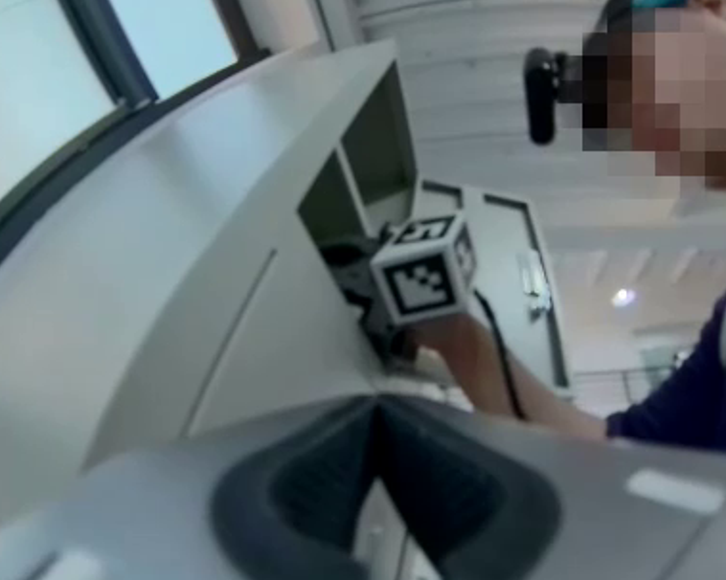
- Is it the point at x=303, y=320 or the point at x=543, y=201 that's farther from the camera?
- That would be the point at x=543, y=201.
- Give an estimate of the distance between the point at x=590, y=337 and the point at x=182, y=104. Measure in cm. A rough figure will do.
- Around 613 centimeters, point to point.
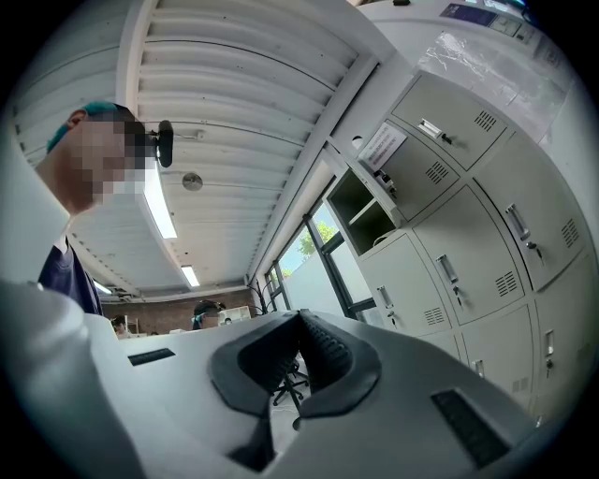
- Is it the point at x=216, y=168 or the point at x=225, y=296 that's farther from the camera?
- That would be the point at x=225, y=296.
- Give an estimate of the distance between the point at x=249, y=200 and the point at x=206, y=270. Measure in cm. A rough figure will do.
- Around 262 centimeters, point to point.
